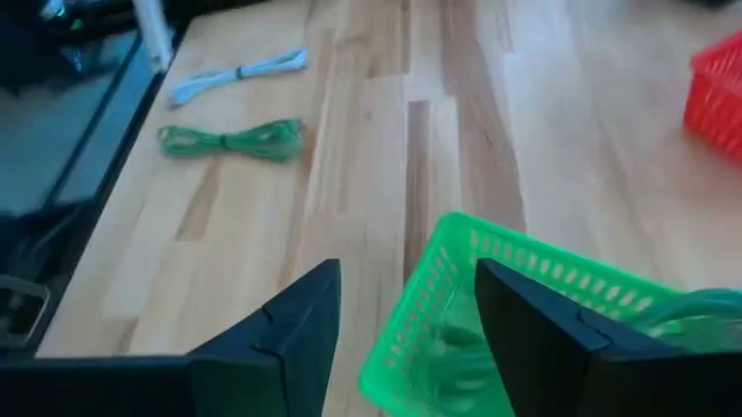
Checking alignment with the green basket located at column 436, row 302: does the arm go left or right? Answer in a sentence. Relative to my fingers, the green basket located at column 436, row 302 is on my right.
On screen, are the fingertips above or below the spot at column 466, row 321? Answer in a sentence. In the frame, the fingertips are above the spot at column 466, row 321.
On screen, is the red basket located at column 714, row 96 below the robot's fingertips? No.
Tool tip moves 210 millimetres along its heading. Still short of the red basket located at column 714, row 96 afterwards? no
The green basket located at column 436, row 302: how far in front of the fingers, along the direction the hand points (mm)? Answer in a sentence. Along the tool axis, the green basket located at column 436, row 302 sits beyond the tool tip by 106 millimetres.
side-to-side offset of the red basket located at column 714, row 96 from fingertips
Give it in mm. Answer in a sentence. The side offset from the fingertips to the red basket located at column 714, row 96 works out to 203 millimetres to the right.
